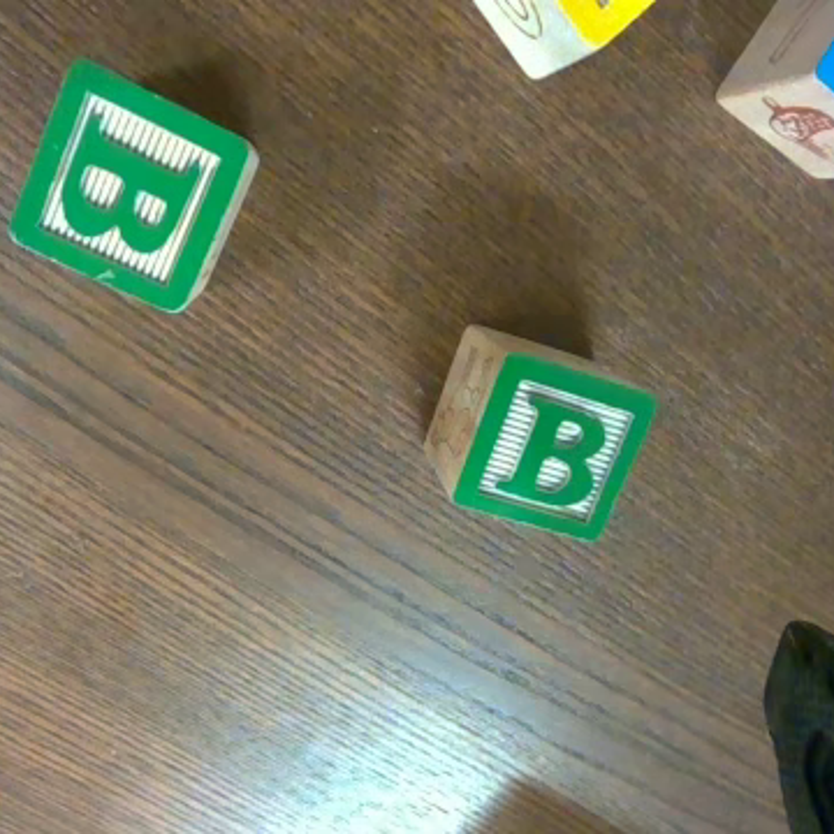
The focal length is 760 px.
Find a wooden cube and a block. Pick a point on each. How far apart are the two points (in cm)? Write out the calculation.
Wooden cube: pixel (552, 33), depth ~ 12.7 cm
Block: pixel (142, 172), depth ~ 12.0 cm
Difference in the image plane ~ 7.2 cm
Depth difference = 12.7 - 12.0 = 0.7 cm
Distance = sqrt(difference in the image plane**2 + depth difference**2) = sqrt(7.2**2 + 0.7**2) = 7.2 cm
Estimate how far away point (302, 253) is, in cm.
15.3
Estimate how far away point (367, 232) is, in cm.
15.3
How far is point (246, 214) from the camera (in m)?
0.150
